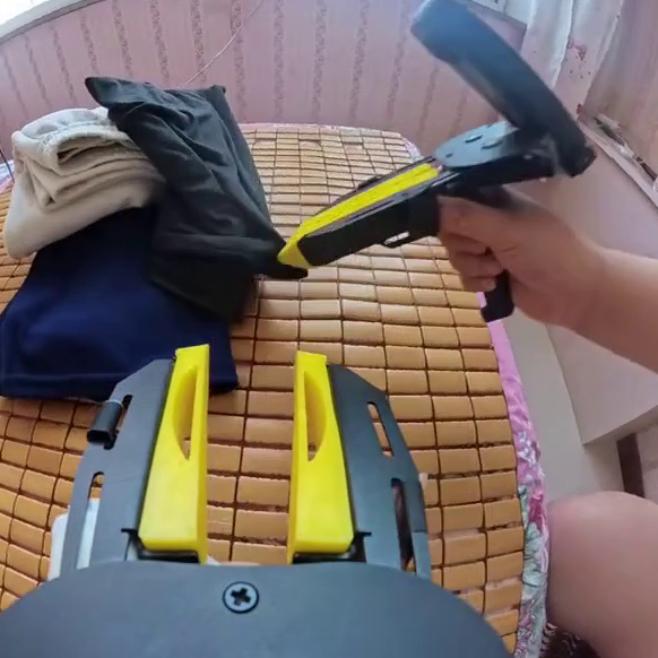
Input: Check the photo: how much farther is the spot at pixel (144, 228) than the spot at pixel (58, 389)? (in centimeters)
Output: 10.6 centimetres
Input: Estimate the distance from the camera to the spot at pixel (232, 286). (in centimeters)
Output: 29.6 centimetres
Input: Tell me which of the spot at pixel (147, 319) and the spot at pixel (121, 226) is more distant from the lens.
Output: the spot at pixel (121, 226)
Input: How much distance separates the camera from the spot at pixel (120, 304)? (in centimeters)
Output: 26.6 centimetres
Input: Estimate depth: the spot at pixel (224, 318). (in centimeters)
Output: 30.6 centimetres
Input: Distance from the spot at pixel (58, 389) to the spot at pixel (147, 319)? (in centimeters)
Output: 11.2 centimetres
